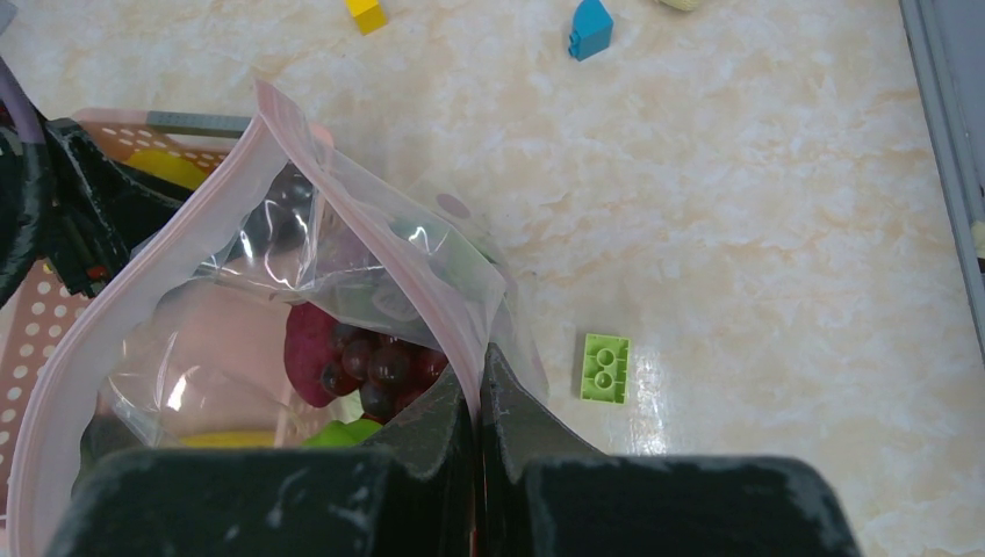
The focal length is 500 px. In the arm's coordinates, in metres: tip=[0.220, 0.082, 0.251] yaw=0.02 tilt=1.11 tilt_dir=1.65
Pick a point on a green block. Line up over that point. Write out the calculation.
Green block: at (606, 348)
Where the gripper would land: (479, 351)
Error right in the image ~ 0.063 m
Error up in the image ~ 0.023 m
Image right, in the arm's axes = (cos(yaw), sin(yaw)) = (cos(0.02), sin(0.02)) = (1.000, 0.020)
Image up, in the arm's axes = (-sin(yaw), cos(yaw)) = (-0.020, 1.000)
Move = error right * image right + error up * image up = 0.063 * (1.000, 0.020) + 0.023 * (-0.020, 1.000) = (0.063, 0.024) m
New position = tip + move = (0.220, 0.082) + (0.063, 0.024) = (0.283, 0.106) m
Length of the move = sqrt(0.063**2 + 0.024**2) = 0.067 m
Lined up before the move (within 0.02 m)? 0.067 >= 0.02, so no
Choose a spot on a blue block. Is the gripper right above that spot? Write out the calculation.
Blue block: at (589, 37)
Where the gripper would land: (479, 351)
Error right in the image ~ 0.059 m
Error up in the image ~ 0.266 m
Image right, in the arm's axes = (cos(yaw), sin(yaw)) = (cos(0.02), sin(0.02)) = (1.000, 0.020)
Image up, in the arm's axes = (-sin(yaw), cos(yaw)) = (-0.020, 1.000)
Move = error right * image right + error up * image up = 0.059 * (1.000, 0.020) + 0.266 * (-0.020, 1.000) = (0.054, 0.267) m
New position = tip + move = (0.220, 0.082) + (0.054, 0.267) = (0.274, 0.349) m
Length of the move = sqrt(0.054**2 + 0.267**2) = 0.272 m
Lined up (within 0.02 m)? 0.272 >= 0.02, so no
